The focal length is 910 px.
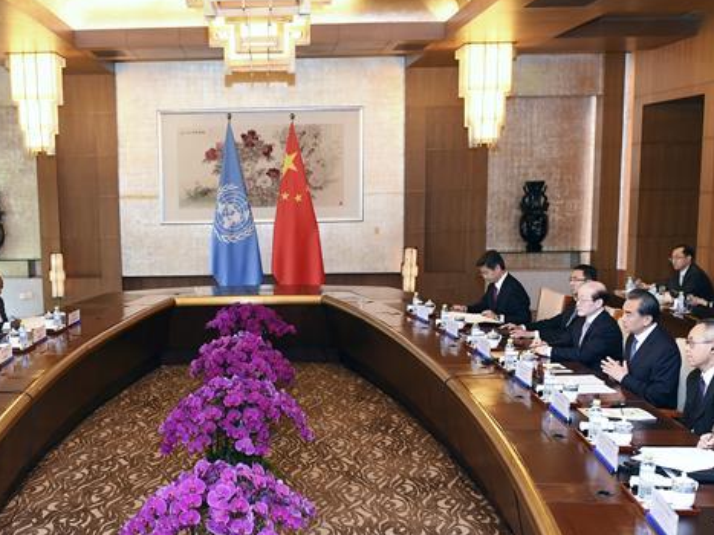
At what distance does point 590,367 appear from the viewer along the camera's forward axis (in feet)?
19.2

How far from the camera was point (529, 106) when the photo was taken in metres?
12.3

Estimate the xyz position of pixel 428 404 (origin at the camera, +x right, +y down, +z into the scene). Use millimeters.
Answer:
(462, 901, 6078)

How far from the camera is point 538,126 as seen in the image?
12.3 metres

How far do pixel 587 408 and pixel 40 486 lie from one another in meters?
2.99

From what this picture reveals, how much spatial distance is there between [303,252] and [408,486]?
16.6 ft

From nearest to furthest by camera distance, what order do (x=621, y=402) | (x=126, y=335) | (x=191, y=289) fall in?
(x=621, y=402), (x=126, y=335), (x=191, y=289)

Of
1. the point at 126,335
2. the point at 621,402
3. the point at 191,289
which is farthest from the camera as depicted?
the point at 191,289

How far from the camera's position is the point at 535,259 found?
40.4 feet

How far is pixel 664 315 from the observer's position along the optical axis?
334 inches

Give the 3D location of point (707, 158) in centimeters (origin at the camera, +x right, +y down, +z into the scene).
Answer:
(354, -111, 998)

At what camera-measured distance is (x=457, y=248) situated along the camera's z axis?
11.6m

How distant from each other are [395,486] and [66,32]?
18.4 ft

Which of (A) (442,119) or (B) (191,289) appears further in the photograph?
(A) (442,119)

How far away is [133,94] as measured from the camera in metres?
10.8

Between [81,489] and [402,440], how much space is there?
2.16 metres

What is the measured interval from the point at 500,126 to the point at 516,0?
1.76m

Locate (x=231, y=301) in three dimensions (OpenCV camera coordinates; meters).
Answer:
(-1.14, 0.31, 8.23)

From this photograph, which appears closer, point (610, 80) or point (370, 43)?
point (370, 43)

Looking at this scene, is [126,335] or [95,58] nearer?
[126,335]

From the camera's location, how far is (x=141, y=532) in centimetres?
292

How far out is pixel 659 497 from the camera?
10.2 ft

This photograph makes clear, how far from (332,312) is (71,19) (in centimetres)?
396
